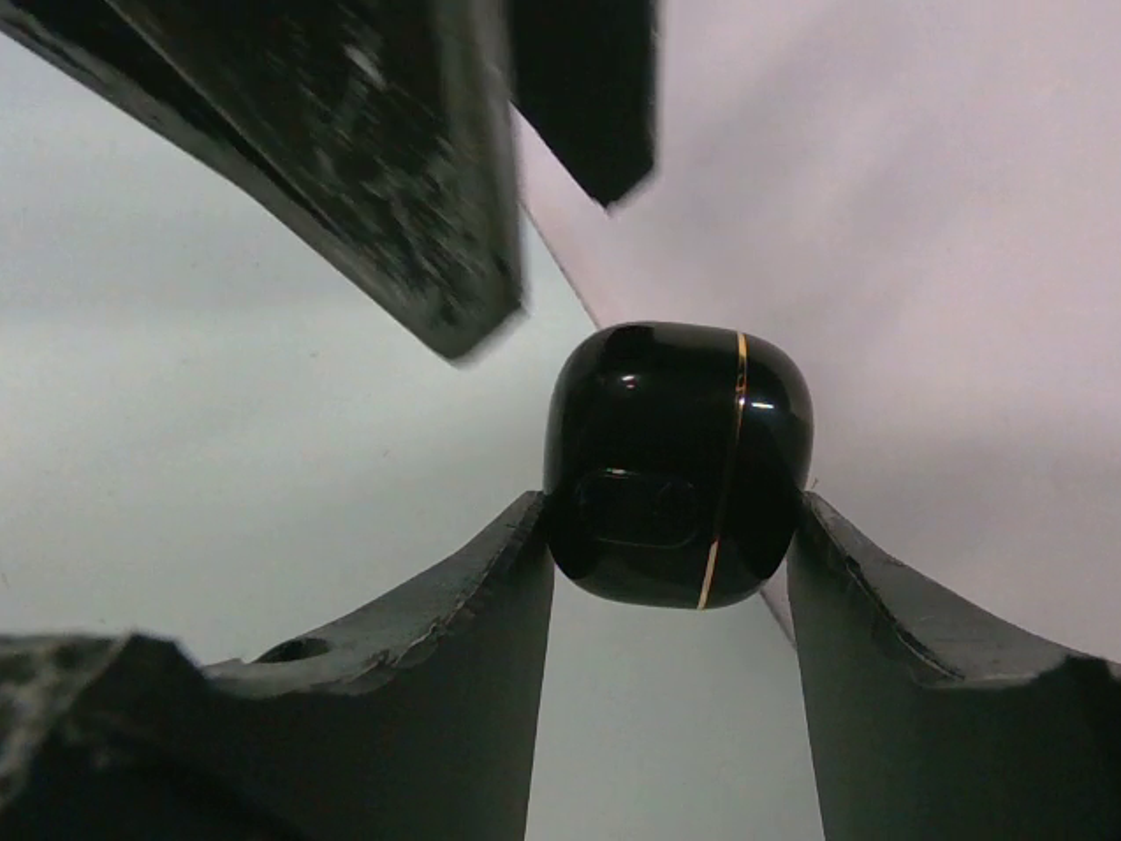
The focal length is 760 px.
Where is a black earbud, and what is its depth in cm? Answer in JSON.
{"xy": [681, 410], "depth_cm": 11.9}
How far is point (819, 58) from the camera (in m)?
0.455
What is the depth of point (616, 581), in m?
0.133
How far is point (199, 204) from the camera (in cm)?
47.4
